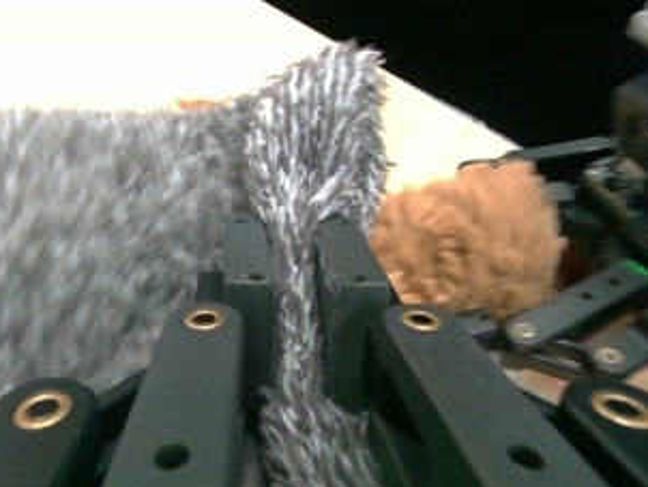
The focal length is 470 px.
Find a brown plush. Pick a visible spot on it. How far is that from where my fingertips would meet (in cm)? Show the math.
Where the fingertips would meet: pixel (278, 237), depth ≈ 10.8 cm
Brown plush: pixel (466, 241), depth ≈ 15.6 cm
Forward = object depth - fingertip depth = 15.6 - 10.8 = 4.8 cm
Right of the fingertips ≈ 6.6 cm
Down from the fingertips ≈ -0.1 cm
Distance = sqrt(forward^2 + right^2 + down^2) = sqrt(4.8^2 + 6.6^2 + (-0.1)^2) = 8.2 cm
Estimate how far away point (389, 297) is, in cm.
8.4
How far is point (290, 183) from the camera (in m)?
0.11
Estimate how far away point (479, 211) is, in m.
0.16
